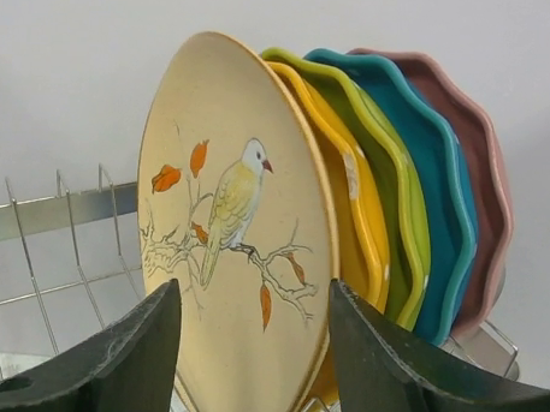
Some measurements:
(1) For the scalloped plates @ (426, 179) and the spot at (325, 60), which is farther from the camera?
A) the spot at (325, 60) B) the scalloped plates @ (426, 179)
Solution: A
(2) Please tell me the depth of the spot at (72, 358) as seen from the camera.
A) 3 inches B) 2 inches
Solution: A
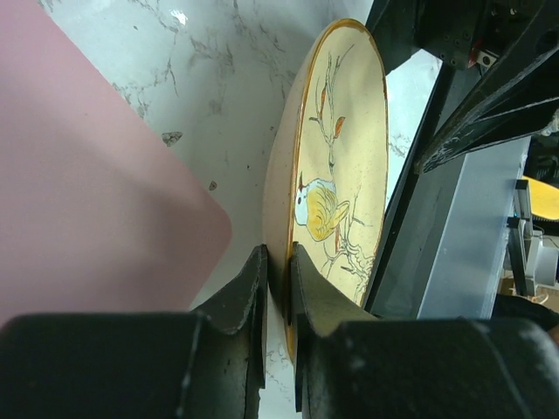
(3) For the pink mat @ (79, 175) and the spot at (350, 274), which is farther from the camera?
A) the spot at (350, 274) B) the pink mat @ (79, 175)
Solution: A
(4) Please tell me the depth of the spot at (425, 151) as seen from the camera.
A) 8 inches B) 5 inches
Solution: A
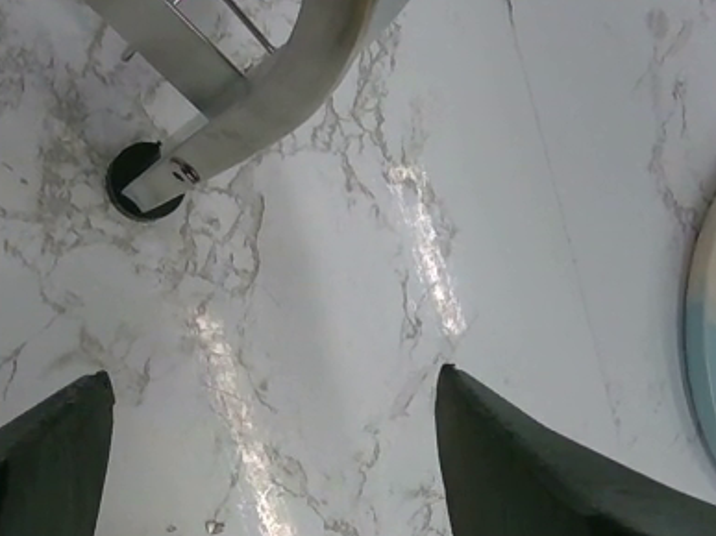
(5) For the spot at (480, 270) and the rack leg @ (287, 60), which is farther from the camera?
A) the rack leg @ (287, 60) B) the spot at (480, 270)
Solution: B
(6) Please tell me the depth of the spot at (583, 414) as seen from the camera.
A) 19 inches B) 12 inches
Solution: B
